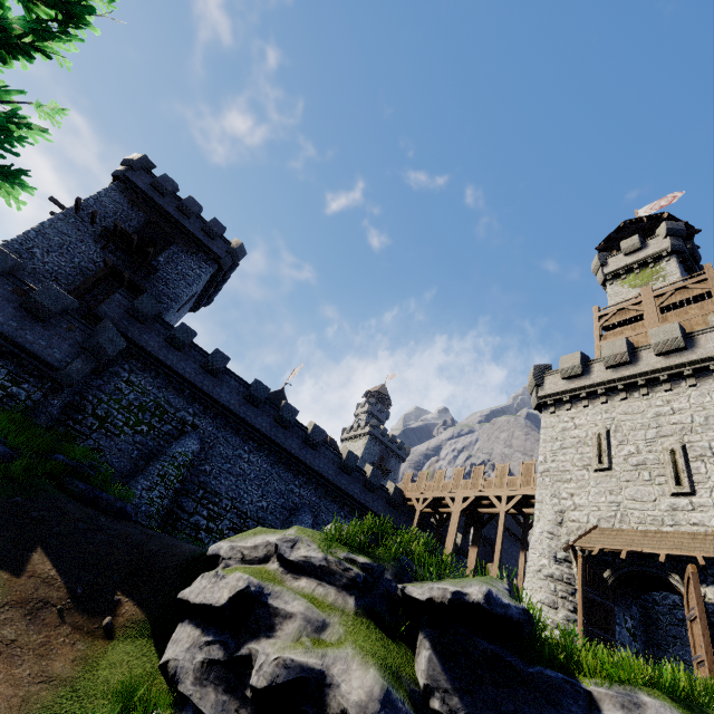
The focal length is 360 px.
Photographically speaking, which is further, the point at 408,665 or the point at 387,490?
the point at 387,490

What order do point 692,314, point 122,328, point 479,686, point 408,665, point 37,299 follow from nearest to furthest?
1. point 479,686
2. point 408,665
3. point 37,299
4. point 692,314
5. point 122,328

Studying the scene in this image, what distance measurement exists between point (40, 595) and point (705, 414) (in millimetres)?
26511

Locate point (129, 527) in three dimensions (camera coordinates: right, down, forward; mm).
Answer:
(-10140, 7599, 15945)

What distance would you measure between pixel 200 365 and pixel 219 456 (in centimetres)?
677

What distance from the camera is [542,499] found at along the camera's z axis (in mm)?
19828

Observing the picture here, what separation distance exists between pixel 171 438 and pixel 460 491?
21.9 m

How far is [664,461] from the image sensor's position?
656 inches

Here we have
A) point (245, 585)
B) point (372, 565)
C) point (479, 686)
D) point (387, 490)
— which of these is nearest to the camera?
point (479, 686)

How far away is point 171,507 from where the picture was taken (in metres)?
22.9

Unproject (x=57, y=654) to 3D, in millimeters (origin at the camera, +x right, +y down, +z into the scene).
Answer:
(-7676, 7619, 9148)

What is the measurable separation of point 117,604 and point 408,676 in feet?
31.9

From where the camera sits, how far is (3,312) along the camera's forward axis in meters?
18.3

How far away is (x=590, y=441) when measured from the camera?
1997 centimetres

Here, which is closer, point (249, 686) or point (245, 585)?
point (249, 686)

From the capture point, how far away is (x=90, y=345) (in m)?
19.7

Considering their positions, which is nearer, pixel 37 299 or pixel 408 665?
pixel 408 665

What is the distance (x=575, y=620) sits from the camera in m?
15.1

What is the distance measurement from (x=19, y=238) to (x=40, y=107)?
94.0 ft

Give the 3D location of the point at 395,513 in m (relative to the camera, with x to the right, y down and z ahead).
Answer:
(3.53, 14.38, 32.75)

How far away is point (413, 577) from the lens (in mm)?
10094

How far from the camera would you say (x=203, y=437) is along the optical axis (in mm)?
25297

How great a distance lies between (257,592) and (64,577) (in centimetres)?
725
